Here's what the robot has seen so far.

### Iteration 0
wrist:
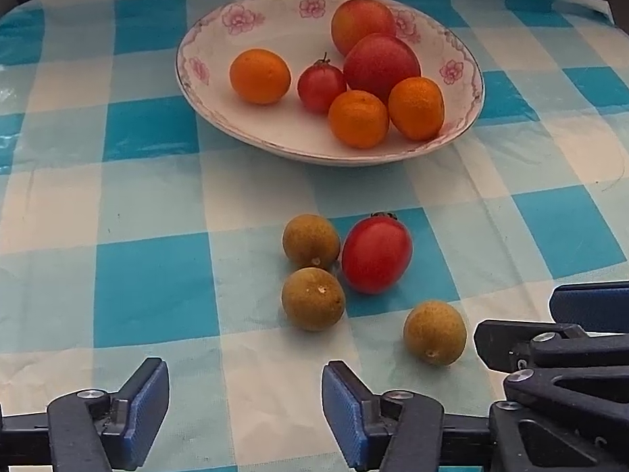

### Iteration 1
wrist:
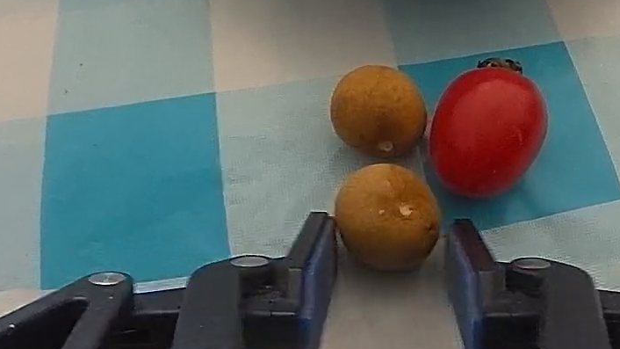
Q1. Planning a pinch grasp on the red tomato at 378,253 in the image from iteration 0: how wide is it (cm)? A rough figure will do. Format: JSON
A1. {"answer_cm": 4}

